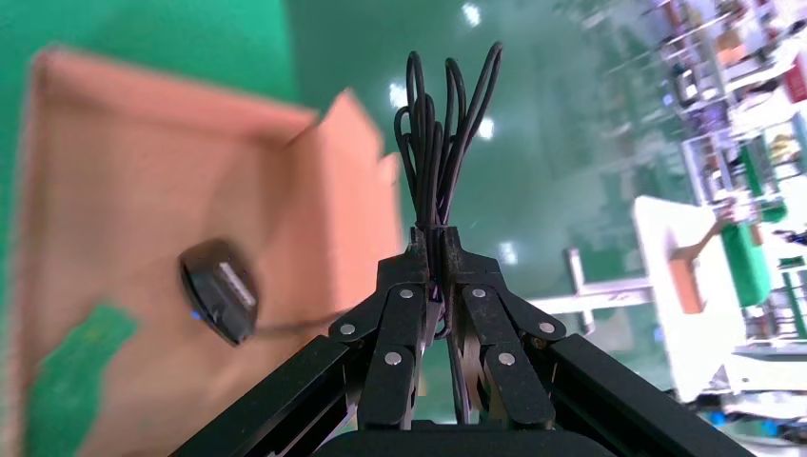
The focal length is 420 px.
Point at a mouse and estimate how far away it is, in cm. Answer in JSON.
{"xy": [221, 288], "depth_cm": 32.1}
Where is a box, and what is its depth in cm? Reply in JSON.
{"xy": [124, 181], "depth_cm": 30.0}
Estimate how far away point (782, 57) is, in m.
4.24
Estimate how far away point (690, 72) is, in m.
4.67
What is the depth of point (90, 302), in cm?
27.2
